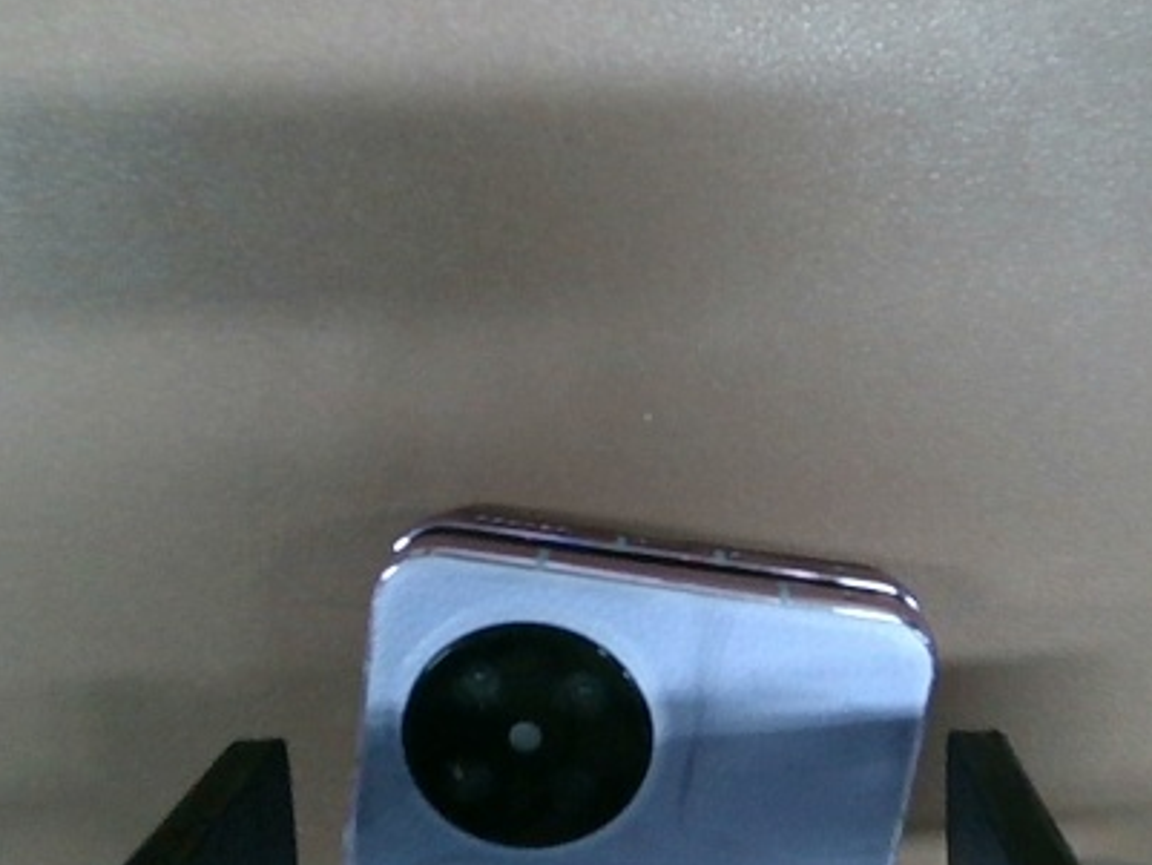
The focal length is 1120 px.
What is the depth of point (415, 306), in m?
0.147
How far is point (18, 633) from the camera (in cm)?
15.4
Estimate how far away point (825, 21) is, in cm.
14.2
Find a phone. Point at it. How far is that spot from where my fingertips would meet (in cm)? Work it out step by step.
Where the fingertips would meet: pixel (620, 754), depth: about 16.4 cm
Phone: pixel (639, 745), depth: about 14.5 cm
Forward = object depth - fingertip depth = 14.5 - 16.4 = -1.9 cm
Right of the fingertips: about 0.4 cm
Down from the fingertips: about -0.8 cm
Total distance = sqrt(forward^2 + right^2 + down^2) = sqrt((-1.9)^2 + 0.4^2 + (-0.8)^2) = 2.1 cm
